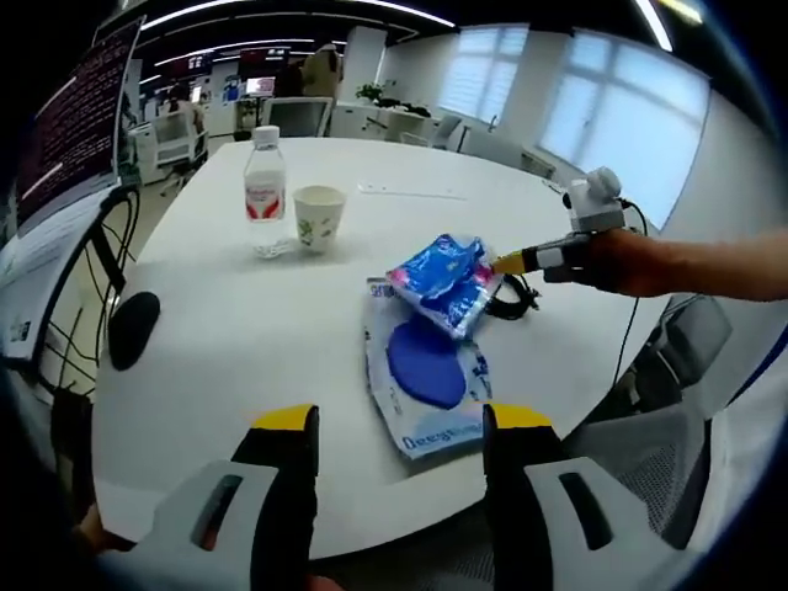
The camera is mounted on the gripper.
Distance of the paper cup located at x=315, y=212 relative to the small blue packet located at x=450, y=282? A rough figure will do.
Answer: 18 cm.
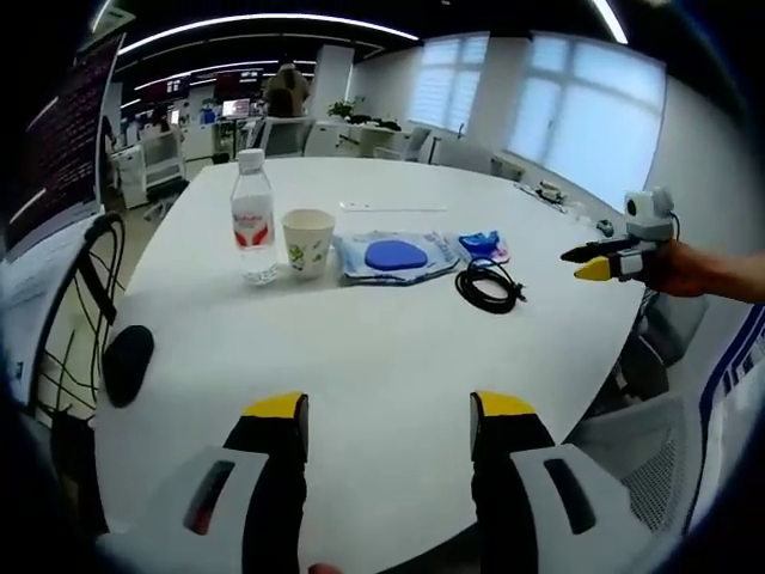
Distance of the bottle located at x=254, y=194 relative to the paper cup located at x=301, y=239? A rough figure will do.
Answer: 8 cm.
